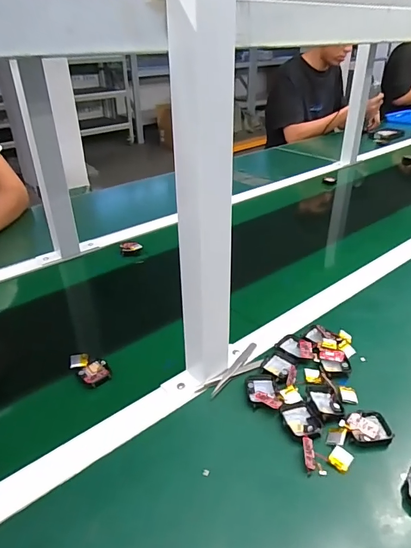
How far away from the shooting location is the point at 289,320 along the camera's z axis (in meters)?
0.590

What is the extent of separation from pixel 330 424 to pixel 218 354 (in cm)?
14.4

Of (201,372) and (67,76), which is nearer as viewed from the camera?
(201,372)

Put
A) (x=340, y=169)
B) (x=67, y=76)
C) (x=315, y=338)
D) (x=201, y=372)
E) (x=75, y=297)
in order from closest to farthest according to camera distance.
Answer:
(x=201, y=372)
(x=315, y=338)
(x=75, y=297)
(x=340, y=169)
(x=67, y=76)

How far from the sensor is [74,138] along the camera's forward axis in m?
2.517

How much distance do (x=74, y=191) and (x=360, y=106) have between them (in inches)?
82.87

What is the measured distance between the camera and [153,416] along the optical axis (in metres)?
0.451

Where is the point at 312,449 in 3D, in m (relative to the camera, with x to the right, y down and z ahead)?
(0.109, 0.179, 0.402)

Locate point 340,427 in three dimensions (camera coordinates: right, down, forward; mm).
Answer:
(144, 164, 421)

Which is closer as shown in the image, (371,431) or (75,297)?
(371,431)

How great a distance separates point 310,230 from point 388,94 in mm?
786

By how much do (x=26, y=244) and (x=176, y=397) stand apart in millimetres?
692

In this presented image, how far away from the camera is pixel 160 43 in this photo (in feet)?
1.051

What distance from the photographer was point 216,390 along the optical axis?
468mm

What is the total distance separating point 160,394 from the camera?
0.473 m

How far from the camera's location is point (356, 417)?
0.425 meters

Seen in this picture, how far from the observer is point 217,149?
351mm

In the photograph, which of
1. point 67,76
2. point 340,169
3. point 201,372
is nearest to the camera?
point 201,372

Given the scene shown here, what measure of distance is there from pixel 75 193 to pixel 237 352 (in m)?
2.499

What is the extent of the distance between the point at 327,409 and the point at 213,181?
0.940ft

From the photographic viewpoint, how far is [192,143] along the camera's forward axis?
34.4 cm

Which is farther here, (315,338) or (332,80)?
(332,80)

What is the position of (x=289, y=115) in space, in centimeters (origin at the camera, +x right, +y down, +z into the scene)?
(34.6, -65.3, 162.3)
